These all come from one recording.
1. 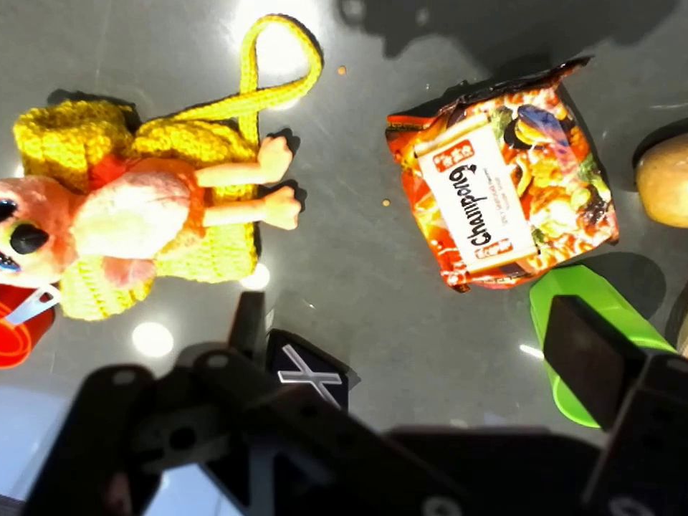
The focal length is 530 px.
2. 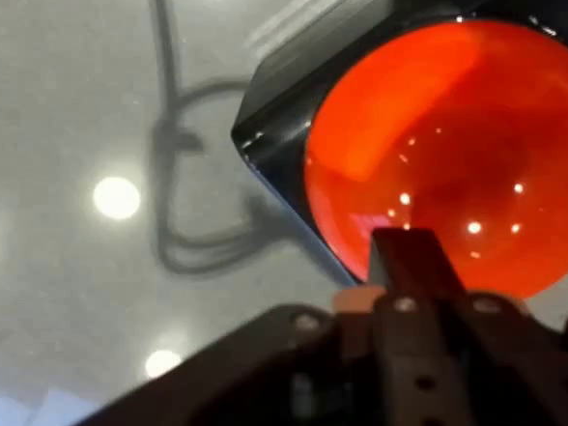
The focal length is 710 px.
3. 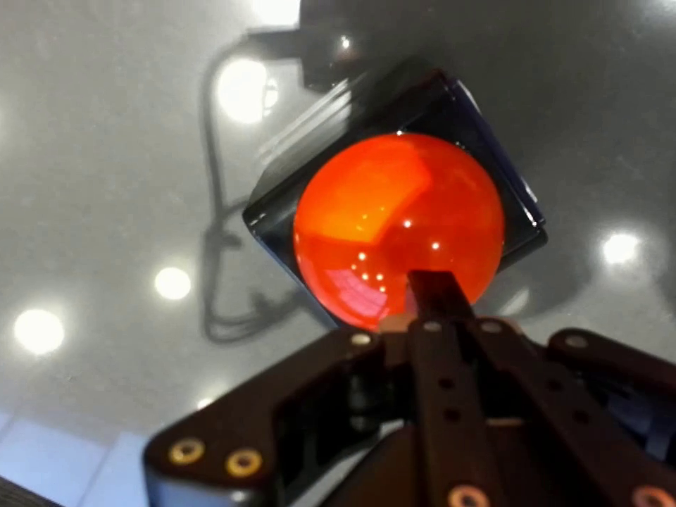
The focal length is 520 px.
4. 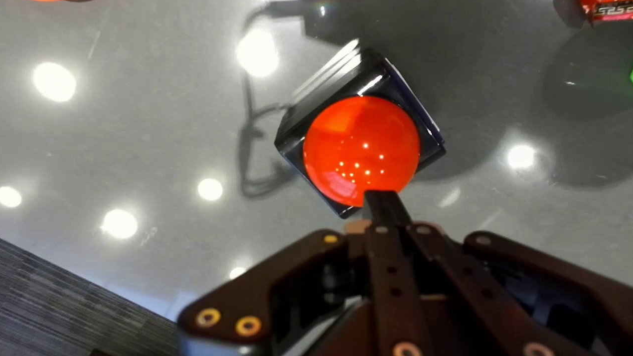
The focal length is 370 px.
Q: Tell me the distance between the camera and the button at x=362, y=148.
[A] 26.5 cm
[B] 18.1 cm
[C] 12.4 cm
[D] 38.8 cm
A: A
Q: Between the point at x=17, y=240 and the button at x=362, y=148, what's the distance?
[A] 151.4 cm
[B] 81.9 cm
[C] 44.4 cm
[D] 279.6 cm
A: C
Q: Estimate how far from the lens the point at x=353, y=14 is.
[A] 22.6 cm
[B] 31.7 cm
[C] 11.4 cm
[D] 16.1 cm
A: B
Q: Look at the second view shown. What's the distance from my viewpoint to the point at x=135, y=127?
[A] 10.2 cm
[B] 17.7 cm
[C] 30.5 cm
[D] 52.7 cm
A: C
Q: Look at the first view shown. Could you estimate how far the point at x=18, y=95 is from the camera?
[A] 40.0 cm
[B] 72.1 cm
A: A
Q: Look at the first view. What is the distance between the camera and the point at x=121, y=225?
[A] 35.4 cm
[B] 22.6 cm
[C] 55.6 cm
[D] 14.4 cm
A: A
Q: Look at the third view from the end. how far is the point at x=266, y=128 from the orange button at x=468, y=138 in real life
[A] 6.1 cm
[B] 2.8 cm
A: A
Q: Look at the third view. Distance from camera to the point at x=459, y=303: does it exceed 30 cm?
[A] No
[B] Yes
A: A
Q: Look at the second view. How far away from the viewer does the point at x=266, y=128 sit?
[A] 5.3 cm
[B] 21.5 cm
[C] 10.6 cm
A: B
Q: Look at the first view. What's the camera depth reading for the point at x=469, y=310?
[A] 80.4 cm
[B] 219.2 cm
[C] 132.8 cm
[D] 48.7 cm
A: D
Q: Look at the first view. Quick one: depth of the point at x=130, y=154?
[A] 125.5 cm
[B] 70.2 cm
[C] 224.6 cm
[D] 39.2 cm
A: D
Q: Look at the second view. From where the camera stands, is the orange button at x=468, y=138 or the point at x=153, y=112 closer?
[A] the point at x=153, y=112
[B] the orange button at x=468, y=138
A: B
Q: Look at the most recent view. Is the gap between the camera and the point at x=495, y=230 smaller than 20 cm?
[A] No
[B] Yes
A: A
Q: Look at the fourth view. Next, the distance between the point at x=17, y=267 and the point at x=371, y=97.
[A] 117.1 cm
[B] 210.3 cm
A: B
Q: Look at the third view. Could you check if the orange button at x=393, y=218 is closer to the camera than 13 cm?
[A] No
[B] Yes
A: A
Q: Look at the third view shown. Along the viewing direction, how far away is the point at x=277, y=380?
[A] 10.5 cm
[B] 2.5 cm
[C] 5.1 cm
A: A
